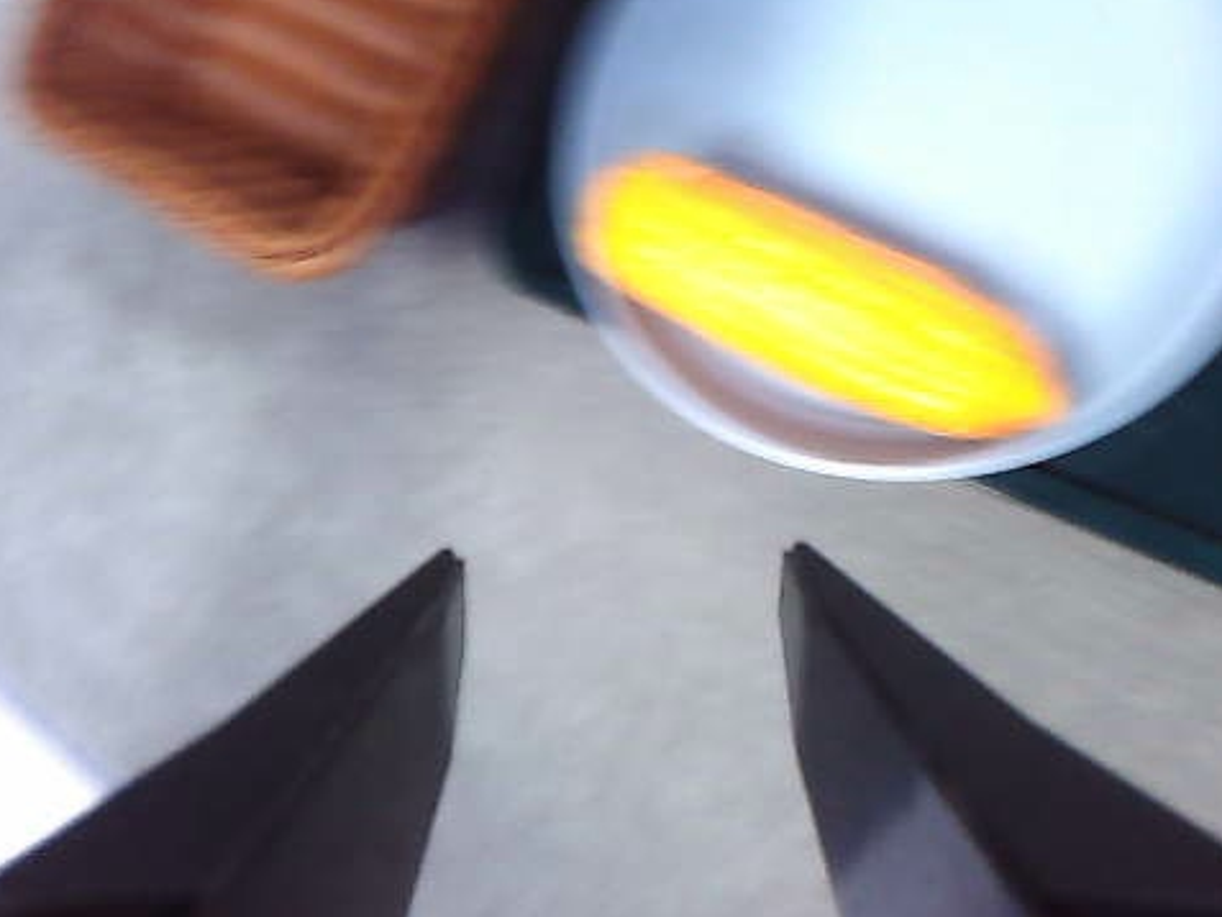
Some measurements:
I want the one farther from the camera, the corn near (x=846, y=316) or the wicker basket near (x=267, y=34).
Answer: the wicker basket
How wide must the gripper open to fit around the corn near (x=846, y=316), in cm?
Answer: 4.3 cm
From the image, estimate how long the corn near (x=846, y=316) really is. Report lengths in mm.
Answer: 142 mm
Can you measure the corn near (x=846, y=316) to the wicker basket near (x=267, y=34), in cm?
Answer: 27.3 cm
